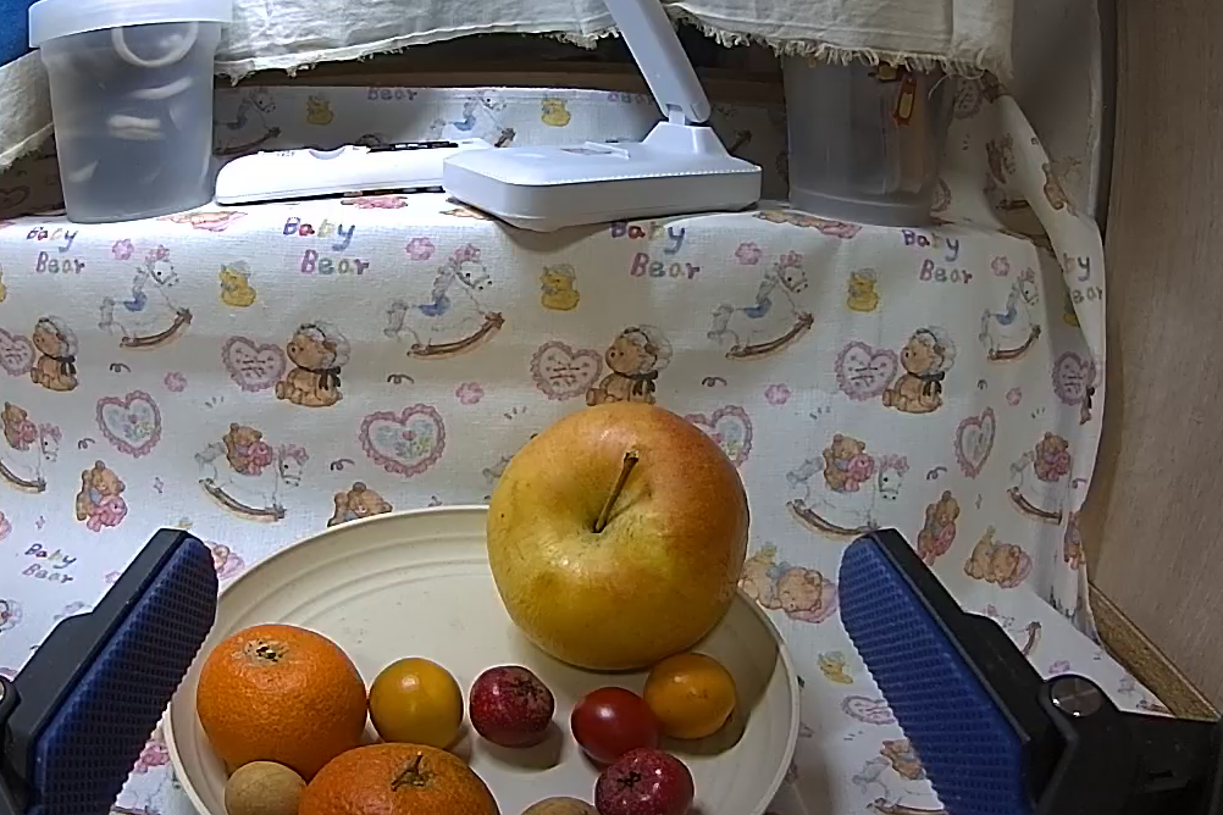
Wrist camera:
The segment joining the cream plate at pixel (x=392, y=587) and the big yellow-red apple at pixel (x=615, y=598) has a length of 11 centimeters.
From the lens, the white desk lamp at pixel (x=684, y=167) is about 31 centimeters away.
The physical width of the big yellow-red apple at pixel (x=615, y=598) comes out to 8 centimeters.
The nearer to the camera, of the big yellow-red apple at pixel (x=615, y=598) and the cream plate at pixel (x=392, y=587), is the big yellow-red apple.
